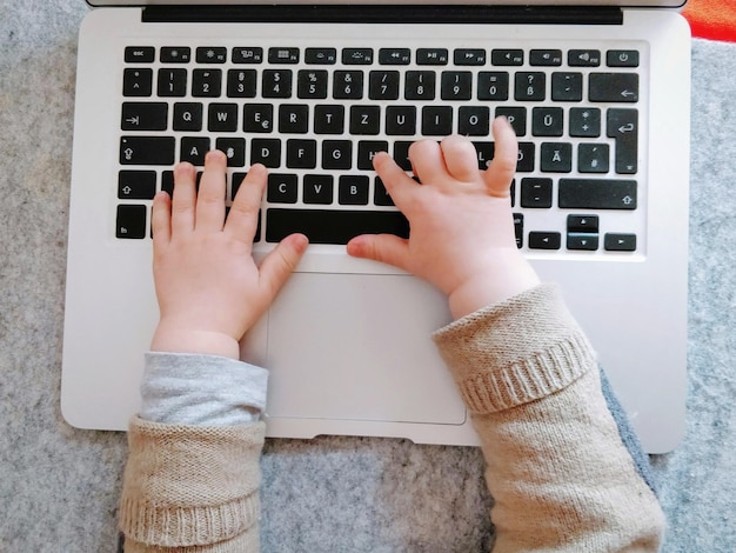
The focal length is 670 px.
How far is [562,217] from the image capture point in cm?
49

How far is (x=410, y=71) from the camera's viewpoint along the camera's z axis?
51 centimetres

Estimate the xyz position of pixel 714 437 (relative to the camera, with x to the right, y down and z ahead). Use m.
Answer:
(0.28, 0.13, 0.53)

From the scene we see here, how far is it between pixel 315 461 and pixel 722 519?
32cm

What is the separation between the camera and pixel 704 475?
0.53 metres

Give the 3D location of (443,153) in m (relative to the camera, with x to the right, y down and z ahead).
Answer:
(0.06, -0.09, 0.49)

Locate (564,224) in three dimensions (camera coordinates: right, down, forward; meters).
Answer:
(0.14, -0.04, 0.49)

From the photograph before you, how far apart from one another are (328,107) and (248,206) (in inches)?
3.8

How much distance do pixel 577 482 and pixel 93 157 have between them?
429 millimetres

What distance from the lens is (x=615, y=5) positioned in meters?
0.50

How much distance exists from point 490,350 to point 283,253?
0.17m

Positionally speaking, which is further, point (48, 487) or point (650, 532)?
point (48, 487)

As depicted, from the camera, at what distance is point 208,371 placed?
486mm

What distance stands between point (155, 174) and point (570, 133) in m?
0.32

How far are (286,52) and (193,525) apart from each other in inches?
13.9

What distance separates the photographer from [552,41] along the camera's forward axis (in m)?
0.50

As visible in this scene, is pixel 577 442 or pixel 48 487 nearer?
pixel 577 442

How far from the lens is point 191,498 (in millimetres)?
469

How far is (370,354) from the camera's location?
1.63 feet

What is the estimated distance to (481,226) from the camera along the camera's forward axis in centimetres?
48
